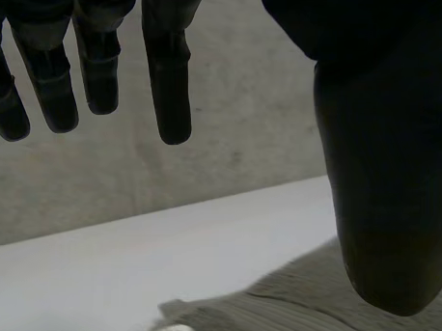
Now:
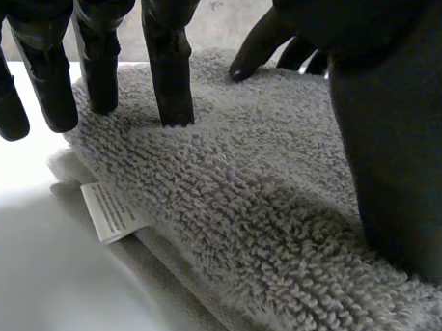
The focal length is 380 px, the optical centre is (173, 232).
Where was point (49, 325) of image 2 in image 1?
out of view
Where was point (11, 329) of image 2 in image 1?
out of view
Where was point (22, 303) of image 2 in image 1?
out of view
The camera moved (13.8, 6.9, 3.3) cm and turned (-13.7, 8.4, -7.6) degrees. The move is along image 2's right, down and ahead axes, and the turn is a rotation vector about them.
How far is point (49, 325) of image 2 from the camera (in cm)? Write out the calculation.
In image 1: out of view, so can't triangulate
Depth ≈ 17.2 cm
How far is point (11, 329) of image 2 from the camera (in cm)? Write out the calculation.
In image 1: out of view, so can't triangulate
Depth ≈ 16.8 cm
